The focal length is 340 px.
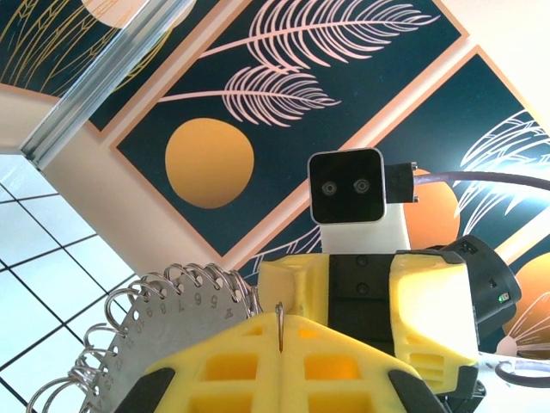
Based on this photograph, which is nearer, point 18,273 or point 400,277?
point 400,277

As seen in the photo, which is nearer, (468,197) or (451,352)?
(451,352)

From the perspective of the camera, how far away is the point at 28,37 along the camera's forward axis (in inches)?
18.85

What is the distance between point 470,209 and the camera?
2.128 ft

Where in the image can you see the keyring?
(163, 323)

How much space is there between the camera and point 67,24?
1.674 ft

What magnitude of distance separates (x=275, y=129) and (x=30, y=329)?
0.486 m

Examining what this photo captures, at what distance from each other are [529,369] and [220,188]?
0.538 m

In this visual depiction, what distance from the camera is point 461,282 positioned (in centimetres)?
11.4

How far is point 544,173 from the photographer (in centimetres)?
62.7

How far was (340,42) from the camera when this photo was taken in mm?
619

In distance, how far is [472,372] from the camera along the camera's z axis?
110 millimetres

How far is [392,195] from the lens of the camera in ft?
0.618

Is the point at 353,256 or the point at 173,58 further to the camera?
the point at 173,58

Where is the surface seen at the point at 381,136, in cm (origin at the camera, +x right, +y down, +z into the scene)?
(20.5, -13.6, 63.9)

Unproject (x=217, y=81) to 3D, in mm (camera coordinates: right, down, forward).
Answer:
(-106, -243, 648)

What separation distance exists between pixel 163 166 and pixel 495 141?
2.085ft

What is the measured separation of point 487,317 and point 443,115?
0.497 meters
